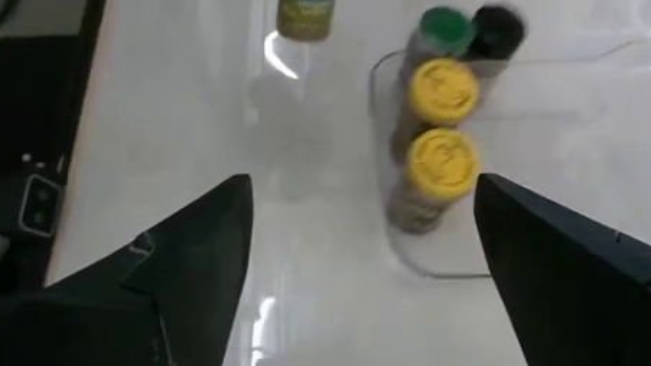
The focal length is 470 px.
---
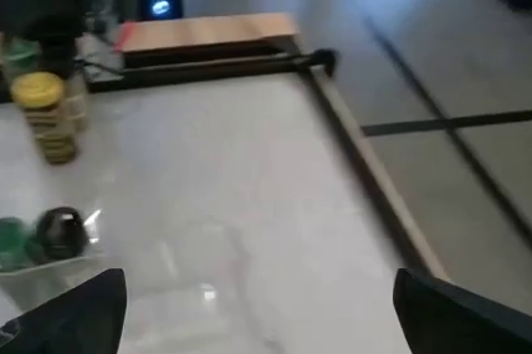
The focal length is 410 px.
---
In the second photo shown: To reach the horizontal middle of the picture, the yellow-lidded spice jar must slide right.
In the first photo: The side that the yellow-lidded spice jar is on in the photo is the right.
